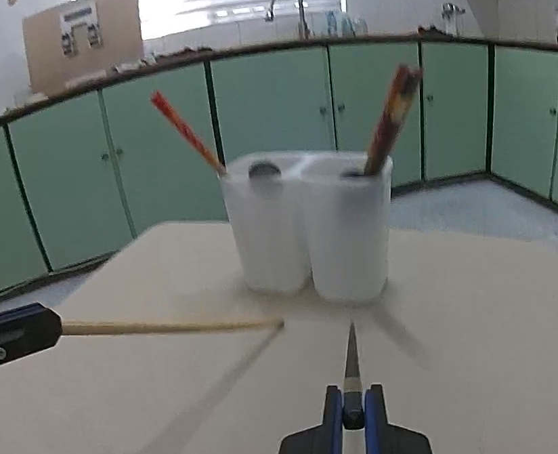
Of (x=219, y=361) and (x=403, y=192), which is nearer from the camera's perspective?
(x=219, y=361)

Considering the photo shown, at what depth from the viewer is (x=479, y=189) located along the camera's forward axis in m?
1.935

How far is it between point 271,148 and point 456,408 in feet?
5.074

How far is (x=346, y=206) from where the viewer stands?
32.4 cm

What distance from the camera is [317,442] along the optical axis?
0.276ft

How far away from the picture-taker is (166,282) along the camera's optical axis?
1.514 ft

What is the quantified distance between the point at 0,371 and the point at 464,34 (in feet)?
9.098

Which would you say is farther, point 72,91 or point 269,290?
point 72,91

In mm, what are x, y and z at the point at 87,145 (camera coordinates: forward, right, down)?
(1529, -776, -345)

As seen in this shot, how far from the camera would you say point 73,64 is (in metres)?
1.578

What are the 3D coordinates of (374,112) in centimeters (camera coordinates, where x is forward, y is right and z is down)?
(175.2, 40.2, -51.0)

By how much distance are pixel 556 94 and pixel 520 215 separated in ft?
1.894

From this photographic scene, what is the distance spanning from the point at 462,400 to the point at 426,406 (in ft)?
0.085

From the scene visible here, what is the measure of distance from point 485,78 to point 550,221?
804 millimetres

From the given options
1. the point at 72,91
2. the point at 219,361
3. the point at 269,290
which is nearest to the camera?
the point at 219,361

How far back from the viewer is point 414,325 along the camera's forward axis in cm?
32.4

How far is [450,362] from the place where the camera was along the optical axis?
10.88 inches

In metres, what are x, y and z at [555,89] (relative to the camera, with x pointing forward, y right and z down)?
(1.435, 1.140, -0.649)

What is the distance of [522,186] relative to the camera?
5.894ft

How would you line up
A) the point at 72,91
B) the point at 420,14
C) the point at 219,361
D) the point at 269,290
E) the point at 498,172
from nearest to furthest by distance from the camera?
the point at 219,361, the point at 269,290, the point at 72,91, the point at 498,172, the point at 420,14

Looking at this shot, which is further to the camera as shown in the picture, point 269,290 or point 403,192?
point 403,192

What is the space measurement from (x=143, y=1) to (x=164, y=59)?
61.6 centimetres

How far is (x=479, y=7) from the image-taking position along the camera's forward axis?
2217mm
